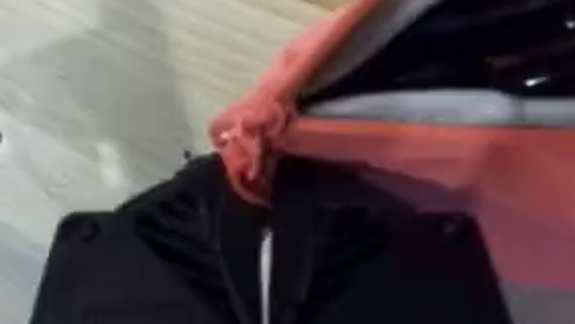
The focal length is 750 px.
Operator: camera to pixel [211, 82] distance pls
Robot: 11.0 in
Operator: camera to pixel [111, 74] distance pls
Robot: 11.6 in
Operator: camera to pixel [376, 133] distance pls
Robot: 7.0 in
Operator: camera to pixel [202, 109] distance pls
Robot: 11.1 in
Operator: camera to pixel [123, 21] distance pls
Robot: 11.5 in
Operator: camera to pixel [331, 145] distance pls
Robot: 7.1 in
